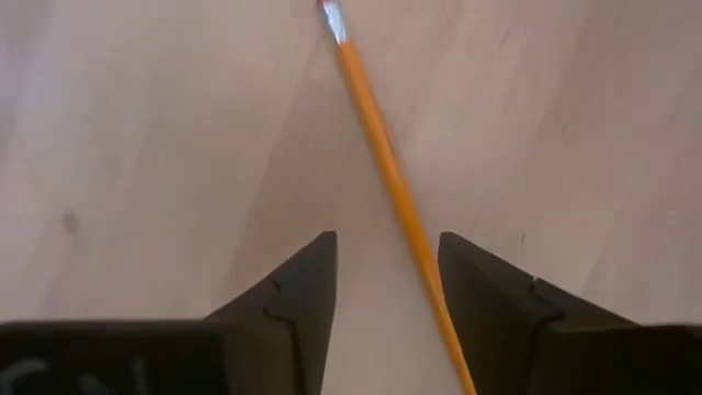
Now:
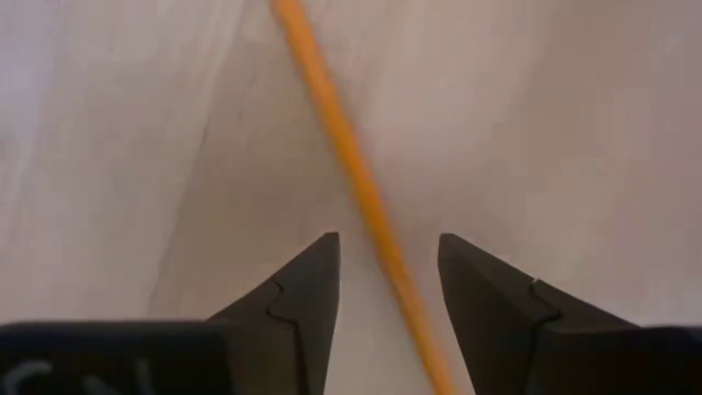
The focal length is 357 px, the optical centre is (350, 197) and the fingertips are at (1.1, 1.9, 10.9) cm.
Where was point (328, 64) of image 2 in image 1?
[379, 103]
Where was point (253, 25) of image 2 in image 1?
[319, 68]
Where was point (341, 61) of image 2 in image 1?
[389, 100]
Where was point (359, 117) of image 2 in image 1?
[401, 144]
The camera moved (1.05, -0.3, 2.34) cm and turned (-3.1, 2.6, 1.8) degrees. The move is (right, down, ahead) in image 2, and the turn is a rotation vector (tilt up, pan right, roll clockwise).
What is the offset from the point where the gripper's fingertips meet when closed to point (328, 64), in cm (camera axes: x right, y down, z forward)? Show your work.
Match in image 1: (379, 103)
Lens distortion: small
With the camera's turn undone = (379, 103) rotated by (3.1, -2.6, -1.8) degrees = (360, 82)
Disparity in x = 360 − 328 = 32 px
Pixels from centre = 360 − 350 = 10 px
Depth = (focal length × move right − pixels from centre × move ahead) ÷ disparity = (357 × 1.05 − 10 × 2.34) ÷ 32 = (374.85 − 23.4) ÷ 32 = 351.45 ÷ 32 = 11.0 cm
Right of the camera = (x − centre x) × depth ÷ focal length = (328 − 350) × 11.0 ÷ 357 = -0.7 cm
Down from the camera = (y − centre y) × depth ÷ focal length = (64 − 197) × 11.0 ÷ 357 = -4.1 cm
Offset = (right, down, depth) − fingertips = (-0.7, -4.1, 11.0) − (1.1, 1.9, 10.9) = (-1.8, -6.0, 0.1) cm
Between the fingers? no
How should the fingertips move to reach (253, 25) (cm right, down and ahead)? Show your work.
Match in image 1: (319, 68)
Lens distortion: small
With the camera's turn undone = (319, 68) rotated by (3.1, -2.6, -1.8) degrees = (297, 46)
Disparity in x = 297 − 253 = 44 px
Pixels from centre = 297 − 350 = -53 px
Depth = (focal length × move right − pixels from centre × move ahead) ÷ disparity = (357 × 1.05 − (-53) × 2.34) ÷ 44 = (374.85 − (-124.02)) ÷ 44 = 498.87 ÷ 44 = 11.3 cm
Right of the camera = (x − centre x) × depth ÷ focal length = (253 − 350) × 11.3 ÷ 357 = -3.1 cm
Down from the camera = (y − centre y) × depth ÷ focal length = (25 − 197) × 11.3 ÷ 357 = -5.4 cm
Offset = (right, down, depth) − fingertips = (-3.1, -5.4, 11.3) − (1.1, 1.9, 10.9) = (-4.2, -7.3, 0.4) cm
Between the fingers? no
